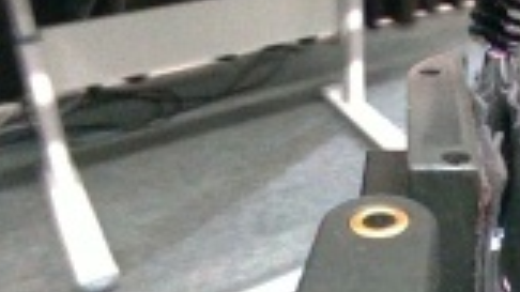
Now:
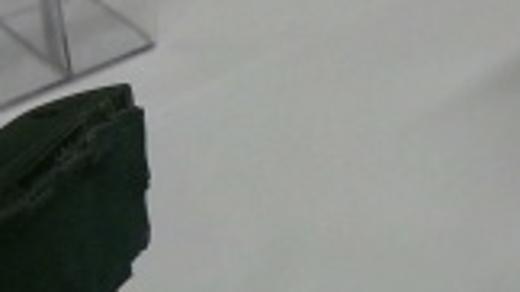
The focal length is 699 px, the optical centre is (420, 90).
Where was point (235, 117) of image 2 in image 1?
out of view
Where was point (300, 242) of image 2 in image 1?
out of view
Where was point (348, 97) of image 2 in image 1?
out of view
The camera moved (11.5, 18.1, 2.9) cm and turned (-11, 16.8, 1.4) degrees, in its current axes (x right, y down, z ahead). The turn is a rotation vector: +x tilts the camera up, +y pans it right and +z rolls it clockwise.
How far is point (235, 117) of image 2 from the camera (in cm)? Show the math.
Match in image 1: out of view, so can't triangulate
Depth ≈ 27.5 cm
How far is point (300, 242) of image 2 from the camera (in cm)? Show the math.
Match in image 1: out of view, so can't triangulate
Depth ≈ 23.1 cm
